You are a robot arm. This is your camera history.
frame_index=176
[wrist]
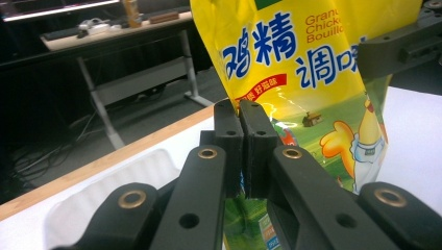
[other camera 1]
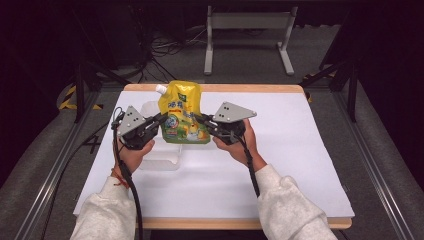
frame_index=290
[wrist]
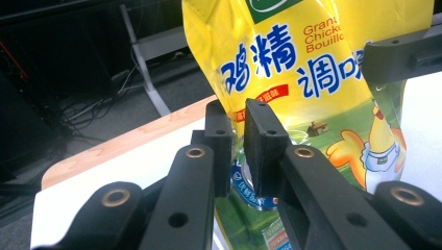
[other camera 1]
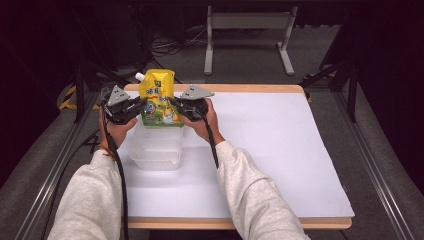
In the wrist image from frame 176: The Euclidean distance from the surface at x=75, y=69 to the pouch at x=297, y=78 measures 74.8 in.
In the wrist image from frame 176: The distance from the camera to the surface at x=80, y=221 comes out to 11.7 in.
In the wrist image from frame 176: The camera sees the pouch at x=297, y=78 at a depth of 4.8 in.
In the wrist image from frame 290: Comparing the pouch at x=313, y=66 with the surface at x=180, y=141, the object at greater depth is the surface at x=180, y=141.
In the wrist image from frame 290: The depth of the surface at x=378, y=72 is 5.0 in.
